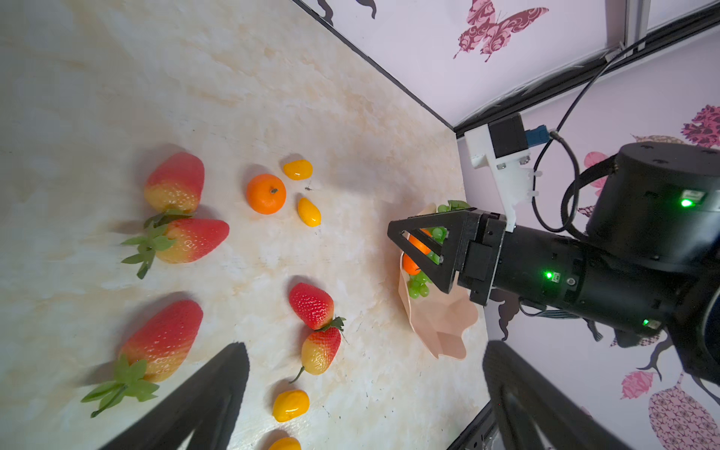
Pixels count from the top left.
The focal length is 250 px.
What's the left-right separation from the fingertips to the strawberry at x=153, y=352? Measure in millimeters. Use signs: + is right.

-149

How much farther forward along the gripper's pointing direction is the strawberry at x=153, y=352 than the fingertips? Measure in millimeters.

57

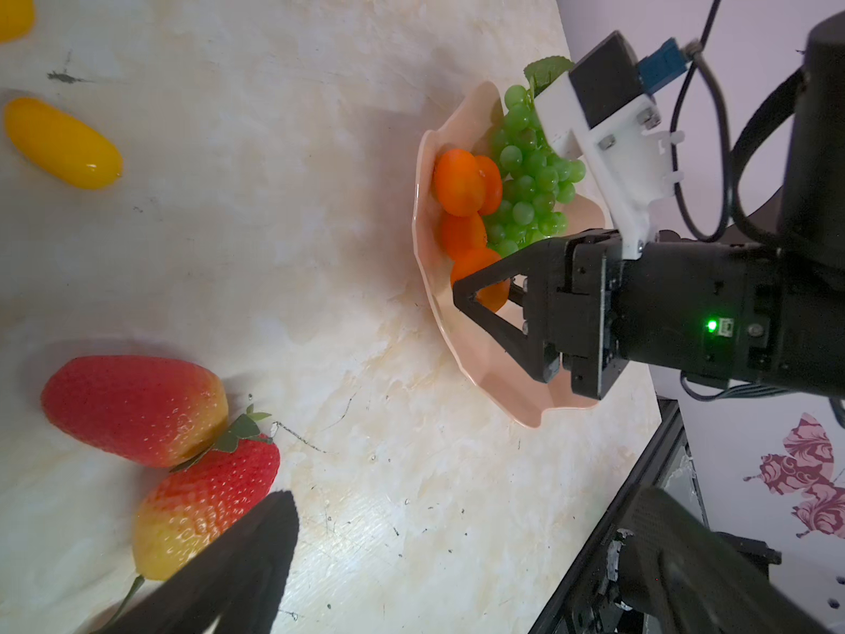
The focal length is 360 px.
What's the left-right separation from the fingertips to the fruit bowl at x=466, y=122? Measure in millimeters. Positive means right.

+4

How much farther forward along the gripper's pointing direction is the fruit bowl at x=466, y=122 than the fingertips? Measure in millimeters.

231

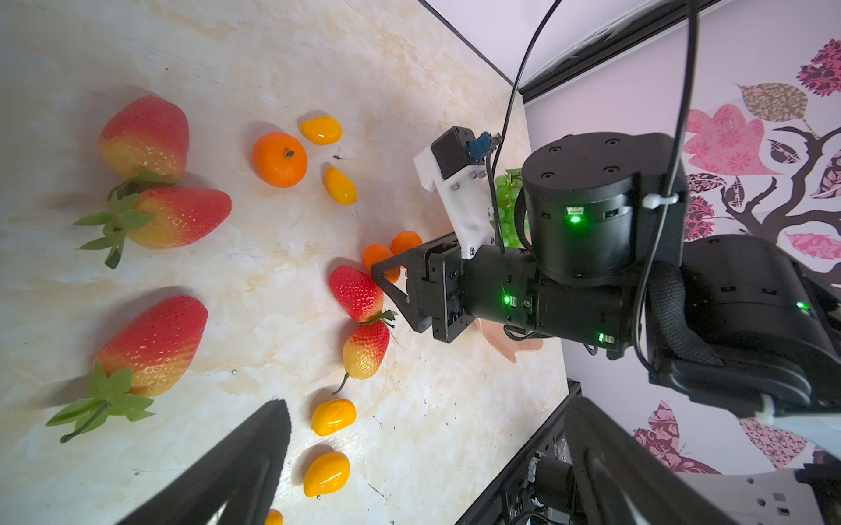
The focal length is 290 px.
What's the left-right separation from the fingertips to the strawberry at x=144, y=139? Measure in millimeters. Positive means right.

-165

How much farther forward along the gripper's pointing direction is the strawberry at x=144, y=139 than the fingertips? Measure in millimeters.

121

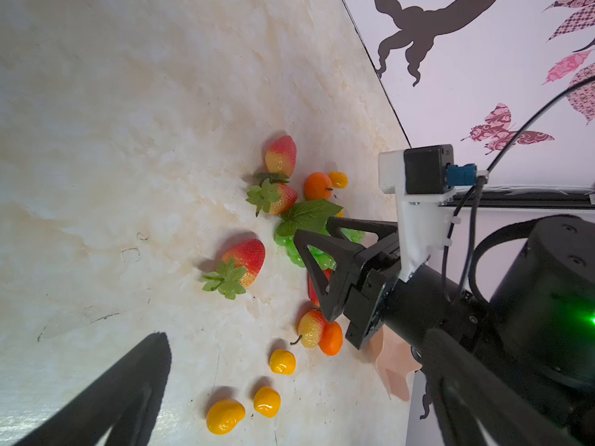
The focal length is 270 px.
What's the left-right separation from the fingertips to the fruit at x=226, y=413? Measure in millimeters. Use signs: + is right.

-62

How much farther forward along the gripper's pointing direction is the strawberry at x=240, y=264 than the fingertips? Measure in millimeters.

140

